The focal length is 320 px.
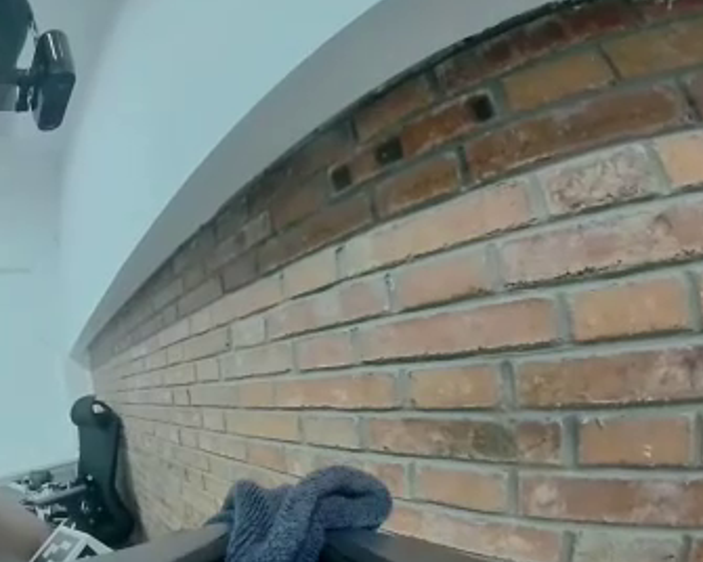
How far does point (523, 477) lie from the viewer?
0.920ft

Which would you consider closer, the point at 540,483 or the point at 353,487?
the point at 353,487

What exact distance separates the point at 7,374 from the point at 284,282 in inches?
96.43

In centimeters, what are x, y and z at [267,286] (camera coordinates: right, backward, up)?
(-14.5, -54.9, -0.6)

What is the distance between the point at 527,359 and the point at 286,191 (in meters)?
0.428

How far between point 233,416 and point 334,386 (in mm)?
298

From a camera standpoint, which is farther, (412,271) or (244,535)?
(412,271)

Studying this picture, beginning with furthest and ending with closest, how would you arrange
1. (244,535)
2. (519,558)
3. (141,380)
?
(141,380)
(519,558)
(244,535)

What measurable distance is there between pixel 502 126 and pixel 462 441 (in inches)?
13.51

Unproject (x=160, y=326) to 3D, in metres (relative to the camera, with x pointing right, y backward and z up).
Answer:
(-0.578, -0.854, -0.114)

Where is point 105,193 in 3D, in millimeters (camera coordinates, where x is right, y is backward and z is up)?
(-744, -843, 323)

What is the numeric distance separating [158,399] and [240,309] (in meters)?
0.593

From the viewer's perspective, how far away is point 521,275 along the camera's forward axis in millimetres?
321

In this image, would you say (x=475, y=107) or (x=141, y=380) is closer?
(x=475, y=107)

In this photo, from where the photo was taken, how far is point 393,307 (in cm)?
40.1

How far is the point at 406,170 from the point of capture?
0.409 m

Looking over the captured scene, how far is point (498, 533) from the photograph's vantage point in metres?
0.278

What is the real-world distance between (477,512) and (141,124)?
95.4 centimetres

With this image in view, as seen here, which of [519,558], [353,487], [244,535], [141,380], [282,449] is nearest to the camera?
[244,535]

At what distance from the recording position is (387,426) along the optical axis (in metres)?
0.383

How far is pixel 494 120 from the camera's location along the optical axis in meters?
0.349

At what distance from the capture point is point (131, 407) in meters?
1.080

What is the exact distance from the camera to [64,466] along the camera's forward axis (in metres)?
1.152
